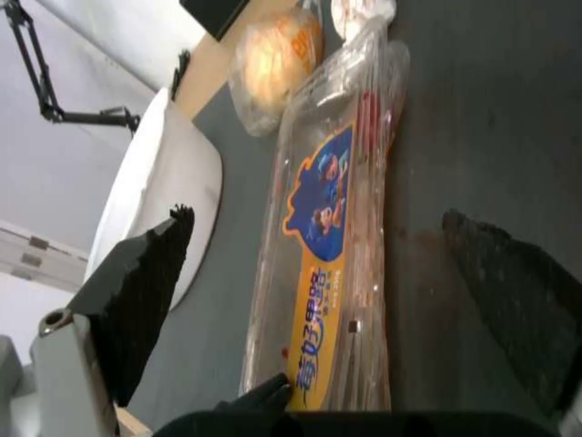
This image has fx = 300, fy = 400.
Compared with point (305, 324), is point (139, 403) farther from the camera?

Yes.

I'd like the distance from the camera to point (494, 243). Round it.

4 inches.

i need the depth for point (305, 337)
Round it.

6 inches.

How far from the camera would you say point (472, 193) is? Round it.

6 inches.

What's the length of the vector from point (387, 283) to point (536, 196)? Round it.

3 inches.

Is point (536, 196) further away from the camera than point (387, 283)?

No.

